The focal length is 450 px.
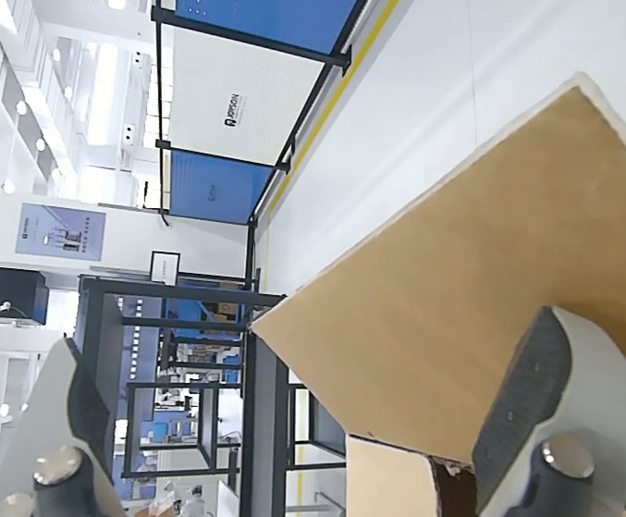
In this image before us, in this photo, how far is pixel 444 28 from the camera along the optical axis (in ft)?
6.137

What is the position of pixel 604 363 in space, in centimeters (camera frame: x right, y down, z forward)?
(5.5, 2.0, 8.0)

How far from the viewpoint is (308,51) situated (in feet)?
8.996

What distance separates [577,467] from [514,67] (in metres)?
1.623

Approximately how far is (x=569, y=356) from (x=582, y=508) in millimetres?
27

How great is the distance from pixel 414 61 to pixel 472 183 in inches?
87.07

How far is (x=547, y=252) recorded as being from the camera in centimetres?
9.1

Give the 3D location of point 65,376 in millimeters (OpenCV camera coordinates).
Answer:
(-56, 27, 98)

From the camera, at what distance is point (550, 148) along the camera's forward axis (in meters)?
0.083

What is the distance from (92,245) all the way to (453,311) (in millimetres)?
3965

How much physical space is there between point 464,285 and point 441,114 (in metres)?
1.846

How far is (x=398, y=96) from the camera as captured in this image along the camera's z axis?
2.188 meters

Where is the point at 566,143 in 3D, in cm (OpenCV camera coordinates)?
(4.7, -2.1, 8.1)

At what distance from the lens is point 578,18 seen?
120.1 cm

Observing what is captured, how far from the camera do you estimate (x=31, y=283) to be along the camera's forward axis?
3.364m

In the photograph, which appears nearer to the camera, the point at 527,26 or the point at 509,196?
the point at 509,196

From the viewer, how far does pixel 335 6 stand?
249.5 centimetres

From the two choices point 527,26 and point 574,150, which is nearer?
point 574,150

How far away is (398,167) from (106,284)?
1574 millimetres

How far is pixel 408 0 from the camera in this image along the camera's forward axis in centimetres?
223.3
